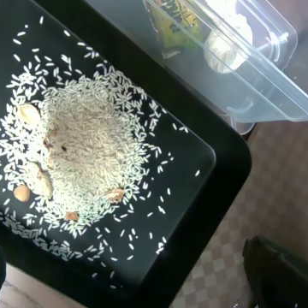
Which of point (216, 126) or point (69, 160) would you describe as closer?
point (69, 160)

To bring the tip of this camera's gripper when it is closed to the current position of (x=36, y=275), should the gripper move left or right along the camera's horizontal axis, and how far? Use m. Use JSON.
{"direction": "left", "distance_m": 0.075}

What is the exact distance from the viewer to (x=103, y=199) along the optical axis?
0.25 metres

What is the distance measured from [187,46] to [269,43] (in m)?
0.11

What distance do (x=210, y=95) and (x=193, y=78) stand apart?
2.5 cm

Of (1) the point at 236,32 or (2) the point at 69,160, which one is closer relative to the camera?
(1) the point at 236,32

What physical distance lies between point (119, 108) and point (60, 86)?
0.06 meters

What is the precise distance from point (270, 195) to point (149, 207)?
0.14 m

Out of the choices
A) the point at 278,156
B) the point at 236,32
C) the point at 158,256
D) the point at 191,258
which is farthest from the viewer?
the point at 278,156

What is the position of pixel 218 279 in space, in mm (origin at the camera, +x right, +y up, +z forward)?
(65, -128, 292)

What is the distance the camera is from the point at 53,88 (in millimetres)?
230

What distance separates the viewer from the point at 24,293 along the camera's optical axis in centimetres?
22.5

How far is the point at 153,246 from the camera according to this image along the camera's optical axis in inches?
10.42

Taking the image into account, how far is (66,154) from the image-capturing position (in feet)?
0.77

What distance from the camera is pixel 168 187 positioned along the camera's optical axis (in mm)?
270

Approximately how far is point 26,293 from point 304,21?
0.36m

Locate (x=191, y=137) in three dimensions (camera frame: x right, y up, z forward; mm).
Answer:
(35, 16, 279)

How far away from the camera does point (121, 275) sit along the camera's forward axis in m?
0.25

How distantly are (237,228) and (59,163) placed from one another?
194 mm

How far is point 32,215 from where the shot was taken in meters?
0.23

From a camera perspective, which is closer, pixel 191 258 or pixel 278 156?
pixel 191 258

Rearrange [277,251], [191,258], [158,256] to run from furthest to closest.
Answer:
[158,256]
[191,258]
[277,251]

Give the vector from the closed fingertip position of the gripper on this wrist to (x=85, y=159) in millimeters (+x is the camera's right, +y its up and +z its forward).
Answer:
(-48, 29, 145)

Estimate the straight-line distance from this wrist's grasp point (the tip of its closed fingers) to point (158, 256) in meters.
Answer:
0.18

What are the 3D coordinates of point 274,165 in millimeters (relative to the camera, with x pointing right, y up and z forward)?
(129, -13, 318)

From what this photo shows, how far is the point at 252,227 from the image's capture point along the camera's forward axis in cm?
30.8

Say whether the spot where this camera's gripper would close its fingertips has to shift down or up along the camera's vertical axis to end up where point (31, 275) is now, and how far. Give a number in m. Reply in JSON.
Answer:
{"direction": "down", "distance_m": 0.054}
